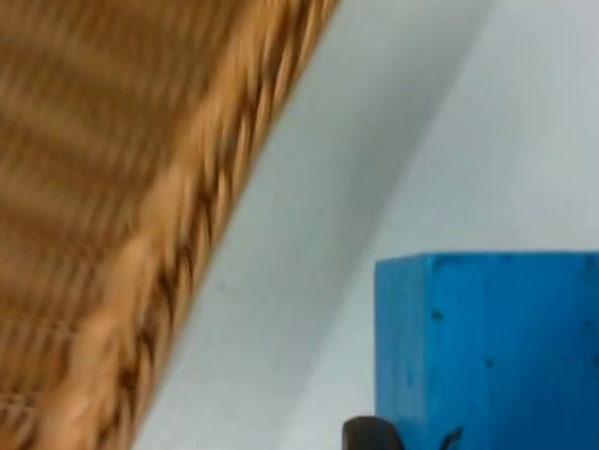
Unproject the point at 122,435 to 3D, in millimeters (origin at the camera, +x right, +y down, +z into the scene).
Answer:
(-50, 60, 210)

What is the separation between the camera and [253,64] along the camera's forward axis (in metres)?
0.226

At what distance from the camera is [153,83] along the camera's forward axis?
271mm

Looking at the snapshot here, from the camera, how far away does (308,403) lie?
0.269 m

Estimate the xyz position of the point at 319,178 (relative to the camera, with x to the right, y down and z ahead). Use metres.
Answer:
(0.007, -0.017, 0.283)

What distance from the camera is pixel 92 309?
0.257 m

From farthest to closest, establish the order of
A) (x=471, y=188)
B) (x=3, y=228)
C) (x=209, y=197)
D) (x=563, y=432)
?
(x=471, y=188), (x=3, y=228), (x=209, y=197), (x=563, y=432)

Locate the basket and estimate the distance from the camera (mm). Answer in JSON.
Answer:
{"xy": [154, 309], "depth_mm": 213}

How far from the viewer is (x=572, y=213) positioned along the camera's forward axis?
11.25 inches

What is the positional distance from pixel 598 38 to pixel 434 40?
0.203 ft

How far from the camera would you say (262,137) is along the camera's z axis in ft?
0.741

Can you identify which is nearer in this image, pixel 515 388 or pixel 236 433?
pixel 515 388

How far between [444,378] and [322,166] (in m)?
0.197

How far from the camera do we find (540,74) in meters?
0.294

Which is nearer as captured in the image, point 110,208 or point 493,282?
point 493,282

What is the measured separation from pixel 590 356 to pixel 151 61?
0.698 feet

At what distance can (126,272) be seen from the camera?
0.238 m

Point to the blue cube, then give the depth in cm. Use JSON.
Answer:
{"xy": [520, 385], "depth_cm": 9.3}

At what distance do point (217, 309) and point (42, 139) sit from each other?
0.087 meters
